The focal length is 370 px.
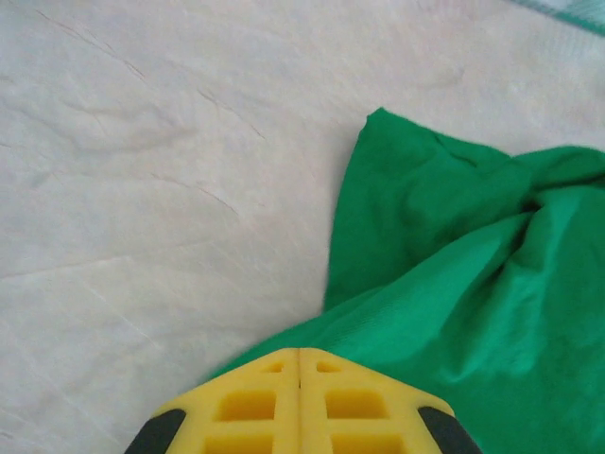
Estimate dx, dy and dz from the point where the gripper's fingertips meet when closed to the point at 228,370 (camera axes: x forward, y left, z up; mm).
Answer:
(84, 34, -33)

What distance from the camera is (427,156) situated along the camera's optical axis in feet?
0.778

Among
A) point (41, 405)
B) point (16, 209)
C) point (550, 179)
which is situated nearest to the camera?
point (41, 405)

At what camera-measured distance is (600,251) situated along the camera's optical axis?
0.224m

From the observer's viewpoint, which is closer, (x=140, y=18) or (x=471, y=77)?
(x=140, y=18)

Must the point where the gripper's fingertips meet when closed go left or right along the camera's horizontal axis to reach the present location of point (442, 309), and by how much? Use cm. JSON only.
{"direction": "right", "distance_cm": 7.3}

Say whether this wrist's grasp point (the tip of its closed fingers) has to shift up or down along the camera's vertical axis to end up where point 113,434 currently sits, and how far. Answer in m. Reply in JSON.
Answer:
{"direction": "down", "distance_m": 0.053}

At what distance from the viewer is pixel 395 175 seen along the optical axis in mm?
234

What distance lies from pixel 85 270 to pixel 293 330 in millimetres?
105

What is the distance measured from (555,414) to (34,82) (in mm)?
336

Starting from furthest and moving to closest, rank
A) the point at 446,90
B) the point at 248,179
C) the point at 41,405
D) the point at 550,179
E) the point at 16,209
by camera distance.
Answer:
the point at 446,90 > the point at 550,179 > the point at 248,179 > the point at 16,209 > the point at 41,405

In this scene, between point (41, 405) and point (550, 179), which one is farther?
point (550, 179)

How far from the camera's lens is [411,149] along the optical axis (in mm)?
235

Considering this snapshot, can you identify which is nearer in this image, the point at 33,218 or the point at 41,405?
the point at 41,405

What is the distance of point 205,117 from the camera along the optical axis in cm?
22.5

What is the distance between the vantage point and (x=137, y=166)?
0.661 feet

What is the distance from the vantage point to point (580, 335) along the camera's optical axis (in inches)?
8.26

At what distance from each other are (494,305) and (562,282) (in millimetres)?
59

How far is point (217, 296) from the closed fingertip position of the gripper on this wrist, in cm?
10.6

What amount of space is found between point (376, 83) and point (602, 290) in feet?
0.655

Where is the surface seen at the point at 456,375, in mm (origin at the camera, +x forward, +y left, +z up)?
(188, -81, -75)

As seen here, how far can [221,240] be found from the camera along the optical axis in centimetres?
20.1

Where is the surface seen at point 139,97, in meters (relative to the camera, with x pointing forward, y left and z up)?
(0.216, 0.093, 0.077)

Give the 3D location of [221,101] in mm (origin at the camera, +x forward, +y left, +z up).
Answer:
(233, 47, 79)

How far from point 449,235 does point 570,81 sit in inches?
10.81

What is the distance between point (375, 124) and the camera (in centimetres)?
24.2

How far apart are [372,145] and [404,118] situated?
32mm
